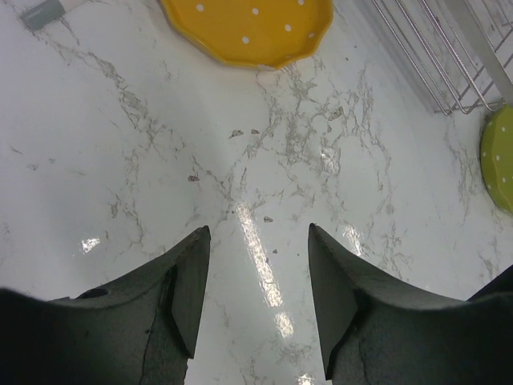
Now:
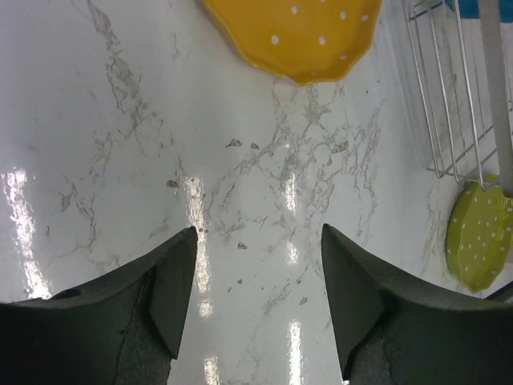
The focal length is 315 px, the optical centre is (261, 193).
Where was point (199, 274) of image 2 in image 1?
[237, 250]
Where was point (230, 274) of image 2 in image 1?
[264, 246]
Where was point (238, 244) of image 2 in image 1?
[264, 218]
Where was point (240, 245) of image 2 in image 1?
[266, 219]
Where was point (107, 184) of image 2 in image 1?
[142, 189]
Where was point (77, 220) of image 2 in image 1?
[126, 222]
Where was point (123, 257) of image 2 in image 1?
[169, 245]
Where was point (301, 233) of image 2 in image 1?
[321, 198]
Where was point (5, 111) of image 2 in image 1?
[58, 151]
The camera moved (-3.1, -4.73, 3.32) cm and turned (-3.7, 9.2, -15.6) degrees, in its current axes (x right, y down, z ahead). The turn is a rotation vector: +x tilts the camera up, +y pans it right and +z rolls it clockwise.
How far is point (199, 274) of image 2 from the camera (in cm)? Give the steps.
Match in image 1: (237, 250)
Lens distortion: small
With the camera's turn undone = (237, 250) rotated by (3.7, -9.2, 15.6) degrees = (174, 215)
Disparity in y = 215 - 274 = -59 px
Pixels from centre = 215 - 193 = 22 px
Depth = (focal length * move down - pixels from centre * move ahead) / disparity = (315 * (-4.73) - 22 * 3.32) / (-59) = (-1489.95 - 73.04) / (-59) = -1562.99 / (-59) = 26.5 cm
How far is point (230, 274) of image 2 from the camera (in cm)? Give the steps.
Match in image 1: (264, 246)
Lens distortion: small
With the camera's turn undone = (264, 246) rotated by (3.7, -9.2, 15.6) degrees = (202, 218)
Disparity in y = 218 - 274 = -56 px
Pixels from centre = 218 - 193 = 25 px
Depth = (focal length * move down - pixels from centre * move ahead) / disparity = (315 * (-4.73) - 25 * 3.32) / (-56) = (-1489.95 - 83) / (-56) = -1572.95 / (-56) = 28.1 cm
